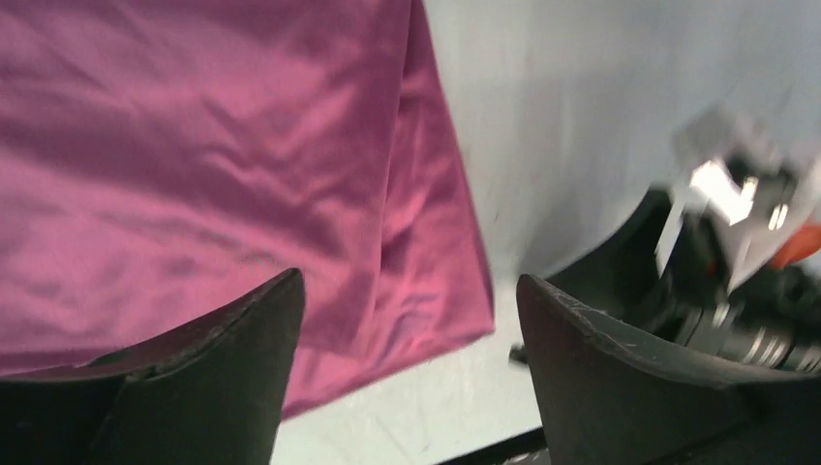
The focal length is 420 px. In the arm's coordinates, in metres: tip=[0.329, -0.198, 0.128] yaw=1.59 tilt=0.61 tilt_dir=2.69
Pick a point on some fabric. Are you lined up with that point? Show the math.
Fabric: pixel (229, 150)
Spot straight below the gripper: (352, 203)
Error right in the image ≈ -0.064 m
Error up in the image ≈ 0.034 m
Image right, in the arm's axes = (cos(yaw), sin(yaw)) = (cos(1.59), sin(1.59)) = (-0.019, 1.000)
Image up, in the arm's axes = (-sin(yaw), cos(yaw)) = (-1.000, -0.019)
Move = error right * image right + error up * image up = -0.064 * (-0.019, 1.000) + 0.034 * (-1.000, -0.019) = (-0.033, -0.065) m
Target = tip + move = (0.329, -0.198) + (-0.033, -0.065) = (0.296, -0.263) m
Length of the move = sqrt((-0.033)^2 + (-0.065)^2) = 0.073 m
Lined up (within 0.02 m)? 0.073 >= 0.02, so no
